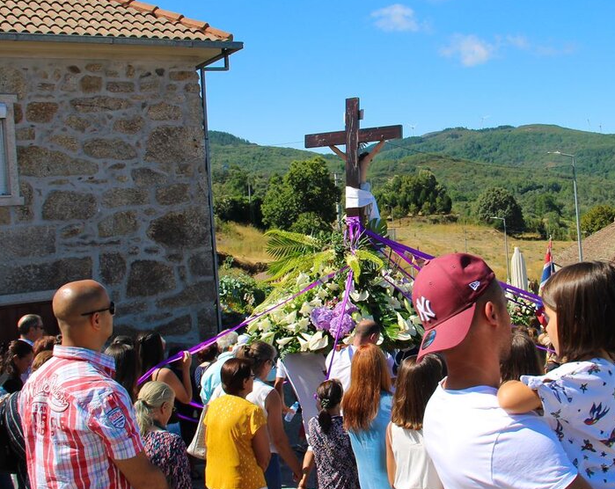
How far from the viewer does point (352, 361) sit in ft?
15.2

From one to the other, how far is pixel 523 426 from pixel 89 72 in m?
8.14

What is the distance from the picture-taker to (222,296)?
554 inches

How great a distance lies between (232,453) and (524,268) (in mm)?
13359

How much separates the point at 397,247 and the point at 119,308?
4.44 m

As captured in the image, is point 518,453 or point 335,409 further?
point 335,409

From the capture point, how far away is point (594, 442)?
6.93 ft

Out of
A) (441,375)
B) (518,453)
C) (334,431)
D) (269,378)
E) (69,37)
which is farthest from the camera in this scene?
(69,37)

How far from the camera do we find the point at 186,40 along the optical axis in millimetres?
8944

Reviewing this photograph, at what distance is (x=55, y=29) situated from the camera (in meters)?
8.35

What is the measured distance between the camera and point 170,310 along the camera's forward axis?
930cm

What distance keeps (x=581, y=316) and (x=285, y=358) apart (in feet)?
12.8

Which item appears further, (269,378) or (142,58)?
(142,58)

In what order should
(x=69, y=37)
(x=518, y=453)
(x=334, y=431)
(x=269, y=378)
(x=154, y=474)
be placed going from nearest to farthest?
(x=518, y=453) → (x=154, y=474) → (x=334, y=431) → (x=269, y=378) → (x=69, y=37)

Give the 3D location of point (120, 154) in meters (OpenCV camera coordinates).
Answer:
(-2.33, -1.12, 8.99)

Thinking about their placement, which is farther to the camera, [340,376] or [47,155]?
[47,155]

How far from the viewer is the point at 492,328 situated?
192cm

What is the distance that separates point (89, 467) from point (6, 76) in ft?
22.0

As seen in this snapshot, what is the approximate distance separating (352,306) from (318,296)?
0.35 meters

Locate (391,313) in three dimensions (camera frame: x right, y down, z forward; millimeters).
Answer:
(648, 530, 5601)

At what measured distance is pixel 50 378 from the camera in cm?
282

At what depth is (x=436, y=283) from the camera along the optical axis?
193 centimetres

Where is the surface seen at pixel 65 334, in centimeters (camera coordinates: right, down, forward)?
(-97, 36, 290)
